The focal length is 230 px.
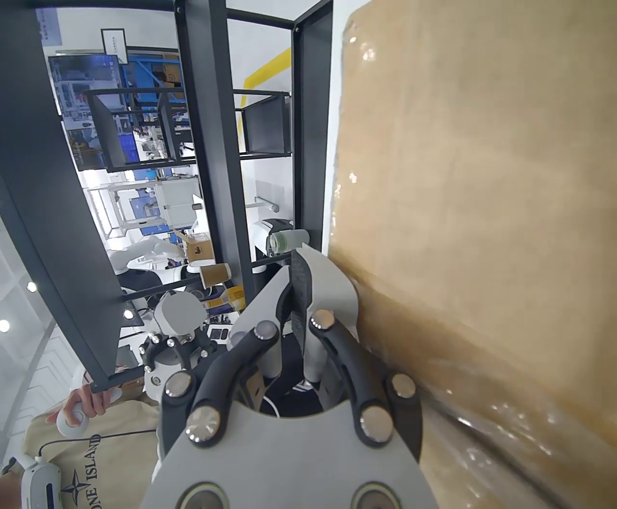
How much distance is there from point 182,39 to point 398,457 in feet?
2.533

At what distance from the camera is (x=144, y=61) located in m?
2.315

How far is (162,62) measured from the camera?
94.02 inches

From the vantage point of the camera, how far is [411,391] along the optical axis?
0.067 m

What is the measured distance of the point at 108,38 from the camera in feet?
6.645

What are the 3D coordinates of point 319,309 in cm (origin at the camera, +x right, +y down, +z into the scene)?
(0.7, 2.0, 8.7)

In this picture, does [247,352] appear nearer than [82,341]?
Yes

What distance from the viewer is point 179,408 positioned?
0.063 metres

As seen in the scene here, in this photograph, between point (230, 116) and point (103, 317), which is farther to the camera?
point (103, 317)

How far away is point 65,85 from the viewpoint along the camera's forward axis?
7.187 feet

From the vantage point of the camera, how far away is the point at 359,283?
108mm

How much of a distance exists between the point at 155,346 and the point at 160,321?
36 mm

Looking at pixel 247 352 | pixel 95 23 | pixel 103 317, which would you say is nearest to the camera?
pixel 247 352

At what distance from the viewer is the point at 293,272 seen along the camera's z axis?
114mm

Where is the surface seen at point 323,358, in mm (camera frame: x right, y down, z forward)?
(8, 37, 84)

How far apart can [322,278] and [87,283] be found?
549mm

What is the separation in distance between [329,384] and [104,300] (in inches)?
24.41

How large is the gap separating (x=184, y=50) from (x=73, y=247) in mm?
500

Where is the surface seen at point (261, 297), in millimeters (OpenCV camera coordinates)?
(-17, 19, 103)

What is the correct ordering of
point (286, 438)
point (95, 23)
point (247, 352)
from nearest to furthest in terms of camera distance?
point (286, 438) → point (247, 352) → point (95, 23)

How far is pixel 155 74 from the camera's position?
2.396 metres

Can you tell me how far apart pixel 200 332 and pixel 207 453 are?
0.214 meters

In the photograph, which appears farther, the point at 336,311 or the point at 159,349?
the point at 159,349
